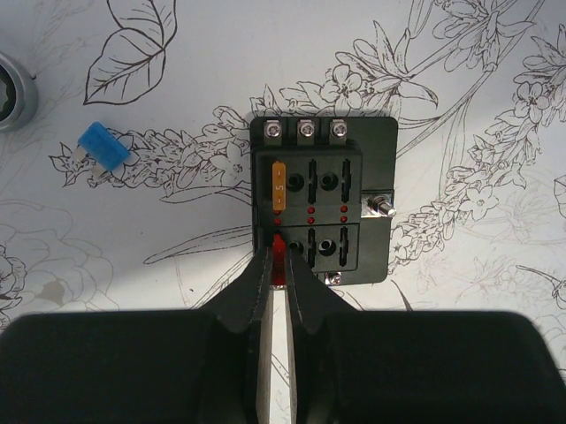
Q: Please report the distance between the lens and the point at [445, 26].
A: 0.163 meters
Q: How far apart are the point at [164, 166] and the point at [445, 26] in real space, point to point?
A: 0.148 meters
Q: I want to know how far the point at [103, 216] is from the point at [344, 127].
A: 0.118 meters
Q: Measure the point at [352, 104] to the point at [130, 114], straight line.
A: 0.102 meters
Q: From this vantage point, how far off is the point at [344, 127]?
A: 0.156 meters
